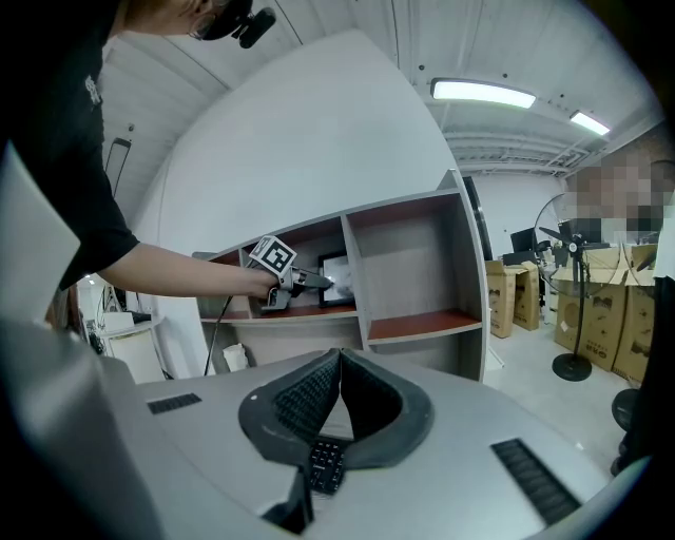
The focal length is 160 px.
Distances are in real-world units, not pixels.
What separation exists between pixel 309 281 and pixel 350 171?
36.2cm

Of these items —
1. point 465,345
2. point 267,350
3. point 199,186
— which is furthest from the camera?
point 199,186

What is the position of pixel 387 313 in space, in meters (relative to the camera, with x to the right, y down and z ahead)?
(0.134, 0.122, 0.427)

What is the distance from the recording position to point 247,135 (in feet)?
1.945

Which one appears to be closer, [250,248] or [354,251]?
[354,251]

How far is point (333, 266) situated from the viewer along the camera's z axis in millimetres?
444

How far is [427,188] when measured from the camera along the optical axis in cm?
39.3

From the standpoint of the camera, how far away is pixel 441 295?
387 millimetres

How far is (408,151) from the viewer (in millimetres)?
403

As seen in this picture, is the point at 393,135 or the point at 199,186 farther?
the point at 199,186

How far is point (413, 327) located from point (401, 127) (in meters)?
0.614

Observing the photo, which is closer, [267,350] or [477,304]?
[477,304]

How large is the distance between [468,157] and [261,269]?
3757 mm

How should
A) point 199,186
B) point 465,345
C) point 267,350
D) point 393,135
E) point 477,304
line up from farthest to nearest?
point 199,186 > point 267,350 > point 393,135 > point 465,345 > point 477,304

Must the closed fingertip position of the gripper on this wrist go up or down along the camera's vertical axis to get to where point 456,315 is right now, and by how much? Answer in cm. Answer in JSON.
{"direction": "down", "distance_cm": 5.7}

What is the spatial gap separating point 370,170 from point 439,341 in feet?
1.791

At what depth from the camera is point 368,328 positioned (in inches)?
13.70

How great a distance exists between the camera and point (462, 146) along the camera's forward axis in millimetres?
1759

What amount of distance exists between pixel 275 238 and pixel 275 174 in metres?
0.381

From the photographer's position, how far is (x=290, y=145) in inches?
20.32

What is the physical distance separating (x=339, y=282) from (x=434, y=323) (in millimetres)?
257

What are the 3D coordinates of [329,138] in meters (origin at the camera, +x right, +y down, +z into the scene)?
(-0.036, -0.470, 0.473)

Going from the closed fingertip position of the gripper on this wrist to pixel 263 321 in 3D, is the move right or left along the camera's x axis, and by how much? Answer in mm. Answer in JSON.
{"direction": "left", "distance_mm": 201}

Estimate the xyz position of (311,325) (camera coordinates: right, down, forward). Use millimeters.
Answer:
(-92, 181, 499)

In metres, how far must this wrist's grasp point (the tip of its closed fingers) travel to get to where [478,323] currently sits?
0.329

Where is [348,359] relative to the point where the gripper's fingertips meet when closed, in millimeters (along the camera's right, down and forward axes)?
(13, 4, -13)

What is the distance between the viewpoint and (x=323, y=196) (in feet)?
1.570
